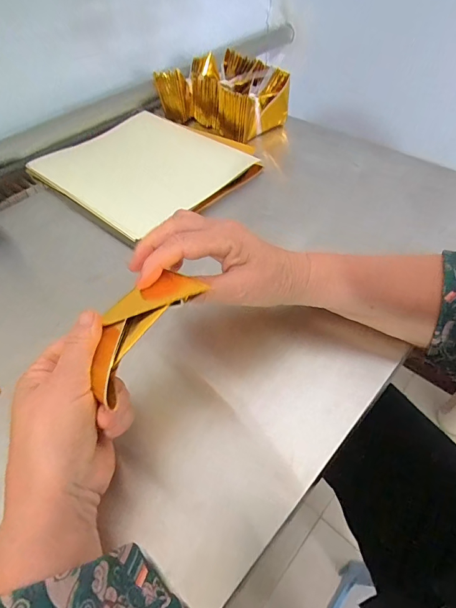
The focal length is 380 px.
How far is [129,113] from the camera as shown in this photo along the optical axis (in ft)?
2.065

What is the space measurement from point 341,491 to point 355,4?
0.701 metres

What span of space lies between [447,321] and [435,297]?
22mm

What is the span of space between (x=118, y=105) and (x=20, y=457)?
23.51 inches

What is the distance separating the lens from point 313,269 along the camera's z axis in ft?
1.047

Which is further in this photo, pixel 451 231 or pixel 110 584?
pixel 451 231

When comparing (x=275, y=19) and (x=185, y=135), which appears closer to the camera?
(x=185, y=135)

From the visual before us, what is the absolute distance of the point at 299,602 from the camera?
81.2cm

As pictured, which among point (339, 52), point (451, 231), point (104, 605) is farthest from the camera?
point (339, 52)

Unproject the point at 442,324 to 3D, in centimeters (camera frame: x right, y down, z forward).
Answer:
(17.7, 1.7, 31.7)

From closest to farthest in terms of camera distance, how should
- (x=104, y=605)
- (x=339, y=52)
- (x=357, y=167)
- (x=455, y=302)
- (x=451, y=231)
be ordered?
(x=104, y=605), (x=455, y=302), (x=451, y=231), (x=357, y=167), (x=339, y=52)

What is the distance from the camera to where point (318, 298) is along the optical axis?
0.327 meters

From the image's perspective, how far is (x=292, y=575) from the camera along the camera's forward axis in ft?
2.713

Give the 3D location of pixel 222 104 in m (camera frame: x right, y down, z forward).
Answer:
(-0.009, -0.291, 0.561)

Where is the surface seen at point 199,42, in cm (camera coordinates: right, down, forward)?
(-6.1, -56.3, 82.6)

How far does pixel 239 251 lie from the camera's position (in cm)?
29.9

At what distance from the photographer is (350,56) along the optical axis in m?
0.720

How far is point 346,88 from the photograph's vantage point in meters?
0.836

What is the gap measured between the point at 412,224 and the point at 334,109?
1.942ft

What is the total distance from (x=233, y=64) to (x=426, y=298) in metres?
0.508

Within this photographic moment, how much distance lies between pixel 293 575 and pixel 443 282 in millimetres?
791

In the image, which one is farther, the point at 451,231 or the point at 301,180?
the point at 301,180

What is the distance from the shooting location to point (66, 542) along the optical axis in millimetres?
206
